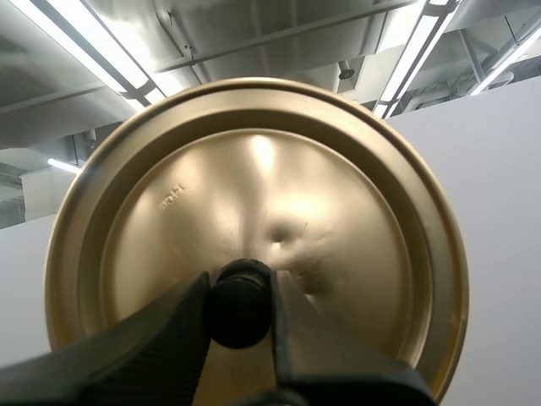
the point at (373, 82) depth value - 119.2 in.
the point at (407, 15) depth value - 78.4 in.
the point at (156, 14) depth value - 67.4 in.
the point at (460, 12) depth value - 86.7 in.
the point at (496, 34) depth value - 121.8 in.
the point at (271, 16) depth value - 72.6 in.
